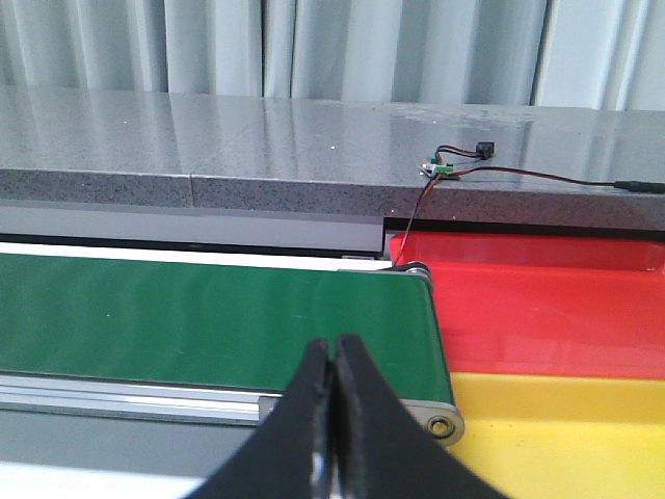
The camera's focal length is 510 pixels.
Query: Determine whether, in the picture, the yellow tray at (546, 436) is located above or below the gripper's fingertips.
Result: Below
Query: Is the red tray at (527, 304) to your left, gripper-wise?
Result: Nope
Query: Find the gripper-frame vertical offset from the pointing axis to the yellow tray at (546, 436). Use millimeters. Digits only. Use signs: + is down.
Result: 181
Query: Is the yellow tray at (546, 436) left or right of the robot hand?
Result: right
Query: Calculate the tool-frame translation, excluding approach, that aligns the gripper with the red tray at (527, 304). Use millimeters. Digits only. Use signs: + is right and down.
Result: 193, 173
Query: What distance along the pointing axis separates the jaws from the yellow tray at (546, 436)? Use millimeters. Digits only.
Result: 187
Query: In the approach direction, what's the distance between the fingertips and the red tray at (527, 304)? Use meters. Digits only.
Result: 0.364
